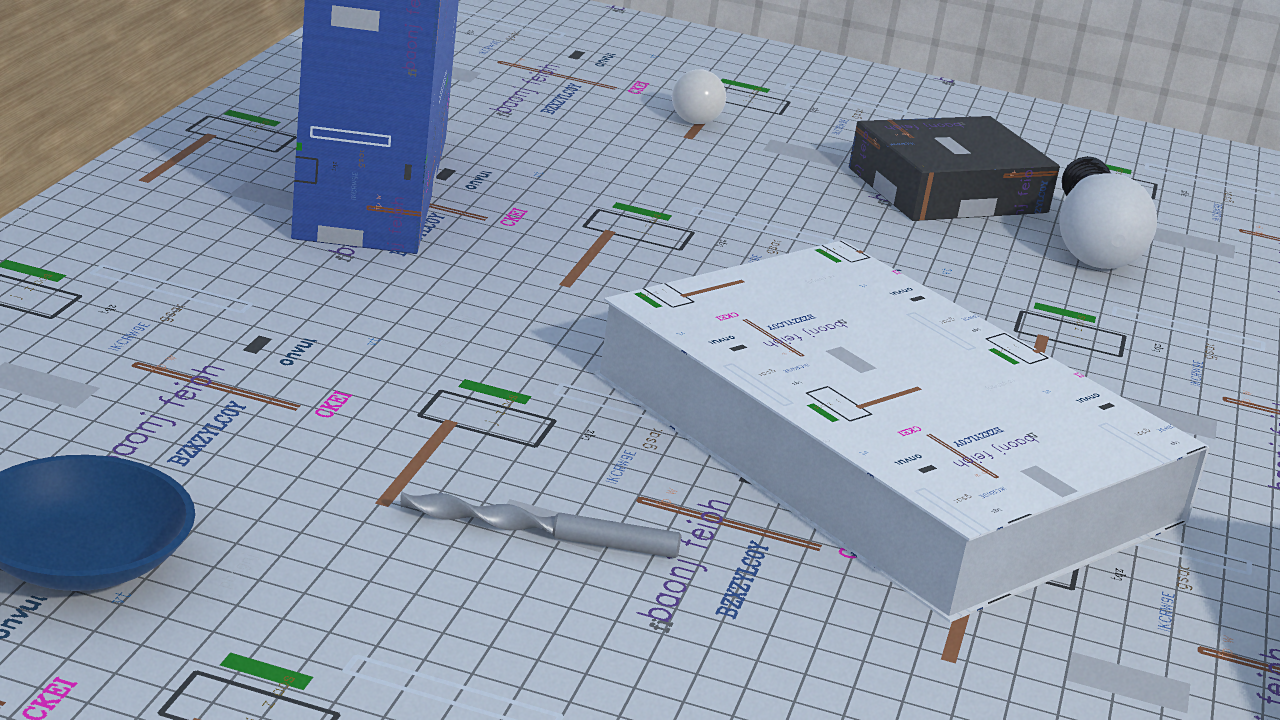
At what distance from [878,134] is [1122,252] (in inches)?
5.83

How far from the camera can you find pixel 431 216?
1.00 meters

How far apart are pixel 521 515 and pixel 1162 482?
0.820ft

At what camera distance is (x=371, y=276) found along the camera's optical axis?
93.1 cm

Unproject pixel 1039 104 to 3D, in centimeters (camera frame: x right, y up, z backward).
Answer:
(24.1, 15.4, -125.7)

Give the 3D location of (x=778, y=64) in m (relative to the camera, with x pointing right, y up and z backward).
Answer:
(0.084, 0.179, -1.260)

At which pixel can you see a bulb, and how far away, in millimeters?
(1105, 215), 1017 millimeters

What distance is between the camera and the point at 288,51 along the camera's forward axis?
3.842ft

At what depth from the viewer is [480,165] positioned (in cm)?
106.1

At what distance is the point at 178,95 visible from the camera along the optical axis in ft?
11.44

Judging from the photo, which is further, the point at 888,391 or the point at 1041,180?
the point at 1041,180

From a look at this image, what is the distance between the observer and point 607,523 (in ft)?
2.48

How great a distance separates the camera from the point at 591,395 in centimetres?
85.9

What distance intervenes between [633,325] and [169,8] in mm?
3198

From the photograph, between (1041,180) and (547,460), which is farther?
(1041,180)

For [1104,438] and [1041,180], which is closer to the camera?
[1104,438]

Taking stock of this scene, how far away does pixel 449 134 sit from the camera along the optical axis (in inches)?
43.00

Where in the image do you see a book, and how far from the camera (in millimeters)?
(901, 423), 796 millimeters

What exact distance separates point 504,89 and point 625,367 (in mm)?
345
